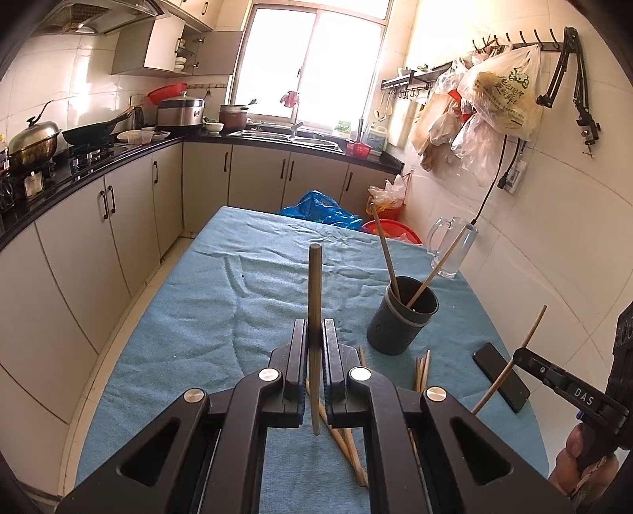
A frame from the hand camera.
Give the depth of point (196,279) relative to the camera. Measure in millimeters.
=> 387
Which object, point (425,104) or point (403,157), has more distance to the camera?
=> point (403,157)
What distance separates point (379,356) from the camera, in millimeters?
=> 347
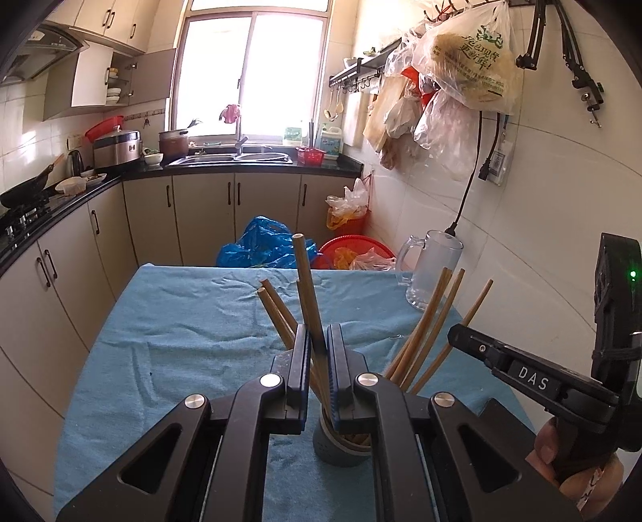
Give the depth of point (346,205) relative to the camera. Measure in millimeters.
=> 1174
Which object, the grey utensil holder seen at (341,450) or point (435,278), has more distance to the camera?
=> point (435,278)
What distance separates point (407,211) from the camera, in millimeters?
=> 911
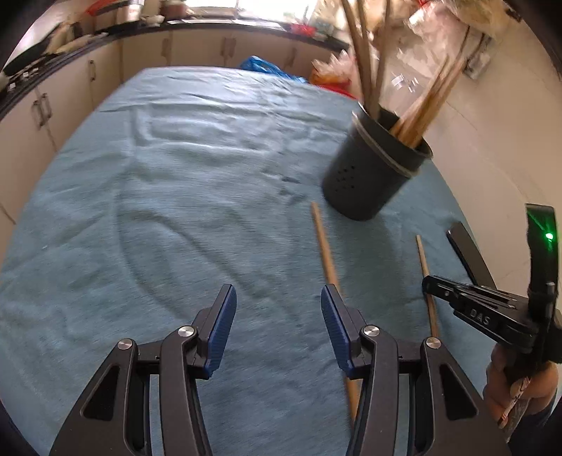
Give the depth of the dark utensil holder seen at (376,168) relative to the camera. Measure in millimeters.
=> 165
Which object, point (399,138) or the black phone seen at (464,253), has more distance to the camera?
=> black phone seen at (464,253)
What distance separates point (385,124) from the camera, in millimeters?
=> 185
